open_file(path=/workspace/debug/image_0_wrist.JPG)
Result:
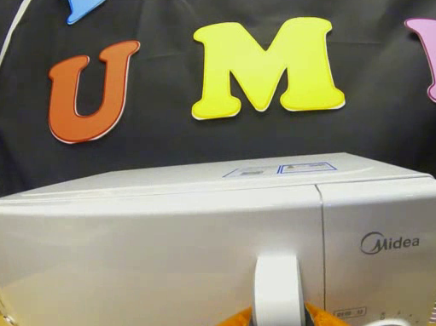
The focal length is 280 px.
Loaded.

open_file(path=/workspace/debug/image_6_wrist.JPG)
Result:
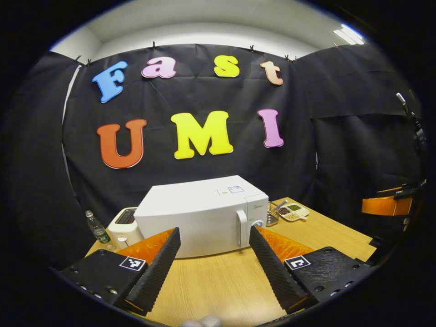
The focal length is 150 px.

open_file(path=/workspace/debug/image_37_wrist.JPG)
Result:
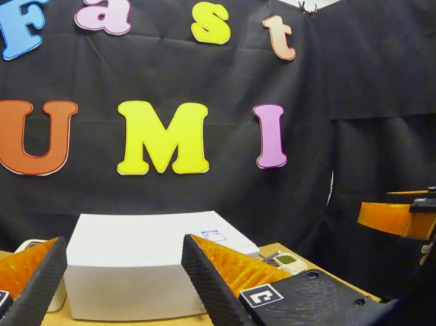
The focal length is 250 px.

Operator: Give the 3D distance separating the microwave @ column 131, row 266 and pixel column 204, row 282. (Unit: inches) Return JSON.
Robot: {"result_in": 12.7}
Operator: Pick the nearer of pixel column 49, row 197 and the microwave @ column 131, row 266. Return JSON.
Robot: {"result": "microwave @ column 131, row 266"}
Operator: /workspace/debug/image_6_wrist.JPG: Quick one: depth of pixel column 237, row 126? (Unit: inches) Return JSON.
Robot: {"result_in": 33.6}
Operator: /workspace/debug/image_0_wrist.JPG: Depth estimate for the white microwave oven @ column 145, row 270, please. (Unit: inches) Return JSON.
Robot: {"result_in": 5.3}
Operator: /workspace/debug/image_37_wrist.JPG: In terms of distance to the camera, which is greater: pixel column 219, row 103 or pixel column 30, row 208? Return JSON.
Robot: {"result": "pixel column 219, row 103"}
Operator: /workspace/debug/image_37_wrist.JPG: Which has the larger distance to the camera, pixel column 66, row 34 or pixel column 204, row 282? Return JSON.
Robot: {"result": "pixel column 66, row 34"}
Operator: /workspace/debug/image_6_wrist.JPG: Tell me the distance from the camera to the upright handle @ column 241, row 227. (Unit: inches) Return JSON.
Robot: {"result_in": 14.5}
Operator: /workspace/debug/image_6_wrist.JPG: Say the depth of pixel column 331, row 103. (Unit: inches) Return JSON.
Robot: {"result_in": 28.7}
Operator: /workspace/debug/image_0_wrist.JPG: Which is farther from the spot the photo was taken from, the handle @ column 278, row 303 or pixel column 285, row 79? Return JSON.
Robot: {"result": "pixel column 285, row 79"}
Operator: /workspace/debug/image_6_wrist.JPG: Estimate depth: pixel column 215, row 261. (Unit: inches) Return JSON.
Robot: {"result_in": 14.8}
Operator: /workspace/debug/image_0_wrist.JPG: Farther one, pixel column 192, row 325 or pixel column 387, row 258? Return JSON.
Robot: {"result": "pixel column 192, row 325"}
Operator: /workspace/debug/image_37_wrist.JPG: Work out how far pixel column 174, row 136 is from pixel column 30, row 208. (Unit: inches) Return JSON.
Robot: {"result_in": 23.1}
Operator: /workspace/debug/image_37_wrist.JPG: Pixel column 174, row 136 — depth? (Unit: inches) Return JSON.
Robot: {"result_in": 33.3}
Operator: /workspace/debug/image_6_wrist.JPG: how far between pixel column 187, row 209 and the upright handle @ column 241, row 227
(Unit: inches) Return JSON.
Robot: {"result_in": 6.3}
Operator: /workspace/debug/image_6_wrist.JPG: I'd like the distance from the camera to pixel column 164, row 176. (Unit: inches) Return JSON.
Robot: {"result_in": 29.7}
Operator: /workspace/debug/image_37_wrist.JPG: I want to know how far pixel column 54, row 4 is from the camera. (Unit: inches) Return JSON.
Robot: {"result_in": 21.8}
